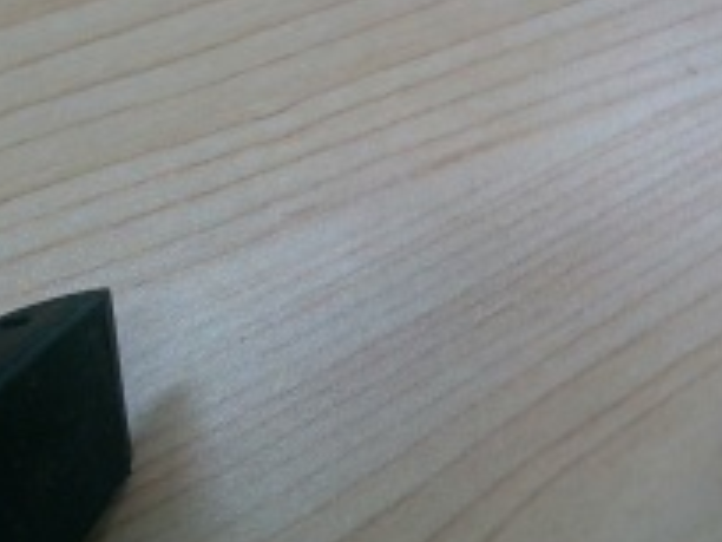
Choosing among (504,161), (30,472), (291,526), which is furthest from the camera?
(504,161)

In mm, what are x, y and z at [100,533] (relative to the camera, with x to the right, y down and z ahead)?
(-31, 32, 94)

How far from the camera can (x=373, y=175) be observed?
0.375 feet

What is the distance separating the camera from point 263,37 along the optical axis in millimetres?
128

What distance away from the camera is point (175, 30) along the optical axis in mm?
130

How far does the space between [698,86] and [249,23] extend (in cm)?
7.3

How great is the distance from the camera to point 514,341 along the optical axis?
101mm

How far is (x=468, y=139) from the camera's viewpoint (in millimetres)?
116

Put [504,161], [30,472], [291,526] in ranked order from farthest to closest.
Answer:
[504,161] > [291,526] > [30,472]

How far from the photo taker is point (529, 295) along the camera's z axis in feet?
0.34

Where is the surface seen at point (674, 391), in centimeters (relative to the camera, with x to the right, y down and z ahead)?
(4.1, 1.6, 9.6)

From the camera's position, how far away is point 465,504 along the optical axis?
0.09 metres

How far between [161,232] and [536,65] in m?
0.06

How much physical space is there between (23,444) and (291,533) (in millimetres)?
36

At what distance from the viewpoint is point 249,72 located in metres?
0.12

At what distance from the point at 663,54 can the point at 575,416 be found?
0.206 feet

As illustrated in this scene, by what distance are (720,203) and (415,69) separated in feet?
0.17

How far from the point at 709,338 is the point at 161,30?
98 millimetres

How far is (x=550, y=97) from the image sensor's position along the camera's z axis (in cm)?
11.9

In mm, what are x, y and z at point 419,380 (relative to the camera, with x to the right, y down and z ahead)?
(8, 14, 100)

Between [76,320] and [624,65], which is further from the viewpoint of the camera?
[624,65]

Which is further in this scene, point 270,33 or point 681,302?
point 270,33

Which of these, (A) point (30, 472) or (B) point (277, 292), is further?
(B) point (277, 292)
